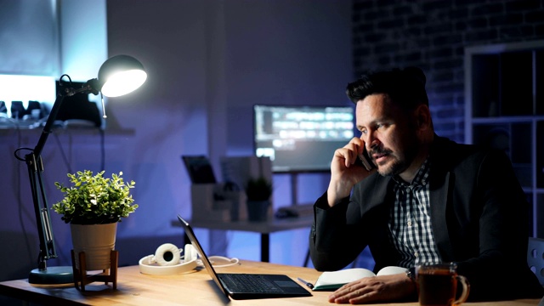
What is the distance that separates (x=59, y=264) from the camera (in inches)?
155

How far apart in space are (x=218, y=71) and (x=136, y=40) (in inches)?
24.7

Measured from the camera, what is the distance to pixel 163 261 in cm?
242

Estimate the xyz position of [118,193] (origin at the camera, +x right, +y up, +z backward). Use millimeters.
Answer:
(-462, -122, -2234)

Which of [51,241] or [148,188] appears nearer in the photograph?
[51,241]

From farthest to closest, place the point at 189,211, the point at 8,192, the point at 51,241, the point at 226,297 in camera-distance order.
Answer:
1. the point at 189,211
2. the point at 8,192
3. the point at 51,241
4. the point at 226,297

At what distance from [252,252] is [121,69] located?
273cm

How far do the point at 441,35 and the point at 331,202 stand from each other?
3181mm

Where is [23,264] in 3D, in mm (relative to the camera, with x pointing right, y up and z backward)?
(-1262, -567, -3766)

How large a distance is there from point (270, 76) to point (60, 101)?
2.75 meters

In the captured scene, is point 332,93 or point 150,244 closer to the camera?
point 150,244

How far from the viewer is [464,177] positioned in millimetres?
2137

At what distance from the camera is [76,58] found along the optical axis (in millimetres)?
4145

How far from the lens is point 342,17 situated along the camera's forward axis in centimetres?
562

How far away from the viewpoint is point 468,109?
4.68 m

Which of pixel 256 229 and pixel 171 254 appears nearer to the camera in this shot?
pixel 171 254

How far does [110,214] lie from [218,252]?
2507 millimetres

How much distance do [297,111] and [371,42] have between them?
1193 mm

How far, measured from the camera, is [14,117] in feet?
12.5

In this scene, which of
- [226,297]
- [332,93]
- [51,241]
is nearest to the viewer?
[226,297]

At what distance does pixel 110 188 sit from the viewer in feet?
7.32

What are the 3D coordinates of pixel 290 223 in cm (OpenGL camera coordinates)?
(10, -38, -397)

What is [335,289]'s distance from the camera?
6.55ft
